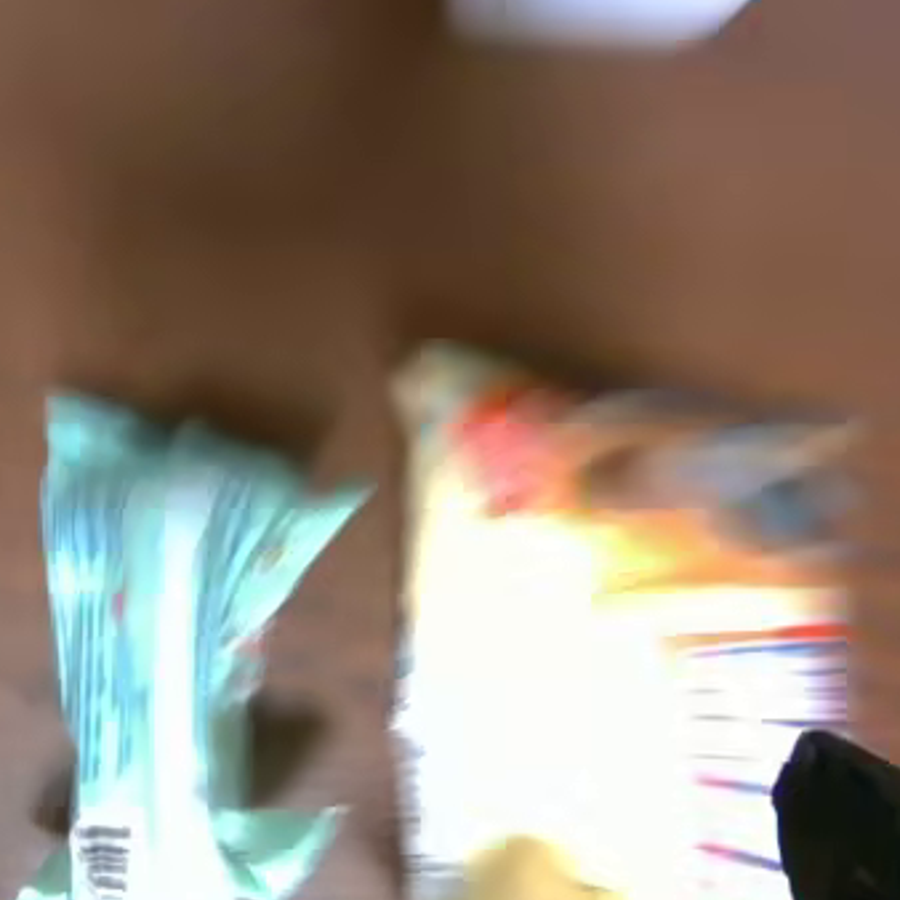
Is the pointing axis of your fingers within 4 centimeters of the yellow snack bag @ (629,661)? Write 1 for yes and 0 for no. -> 0
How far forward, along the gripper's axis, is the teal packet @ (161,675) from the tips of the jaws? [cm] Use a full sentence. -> The fingertips would draw level with the teal packet @ (161,675) after a forward move of 7.4 centimeters.
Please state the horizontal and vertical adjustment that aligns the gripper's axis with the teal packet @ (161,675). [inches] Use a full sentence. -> Aligning the claw with the teal packet @ (161,675) in the gripper's frame takes 1.5 inches to the left and 1.7 inches down.
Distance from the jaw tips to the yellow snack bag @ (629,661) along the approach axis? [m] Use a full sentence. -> Ignoring sideways offset, the yellow snack bag @ (629,661) is ahead of the fingertips along the approach axis by 0.081 meters.
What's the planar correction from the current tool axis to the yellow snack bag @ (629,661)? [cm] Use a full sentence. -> The sideways and vertical offset from the gripper's axis to the yellow snack bag @ (629,661) is 6.3 centimeters to the right and 4.7 centimeters down.
